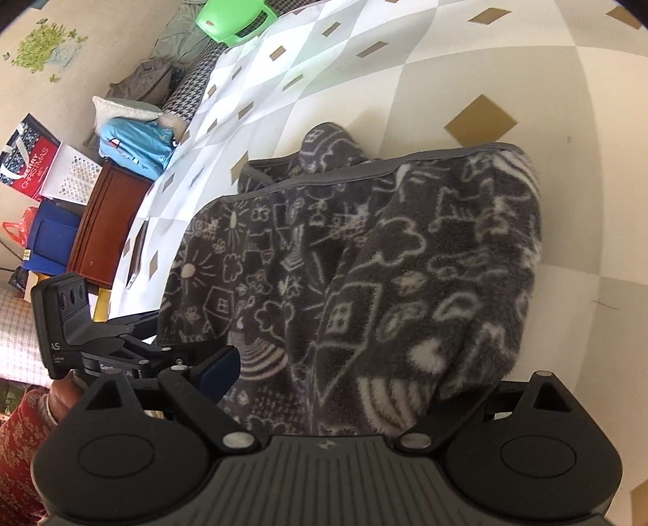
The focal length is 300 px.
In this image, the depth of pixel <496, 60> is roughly 160 millimeters.
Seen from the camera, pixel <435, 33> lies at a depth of 233 millimeters.
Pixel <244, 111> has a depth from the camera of 552 millimeters.
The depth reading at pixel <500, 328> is 75 millimeters.
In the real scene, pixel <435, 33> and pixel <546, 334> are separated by 321 millimeters, point to point.
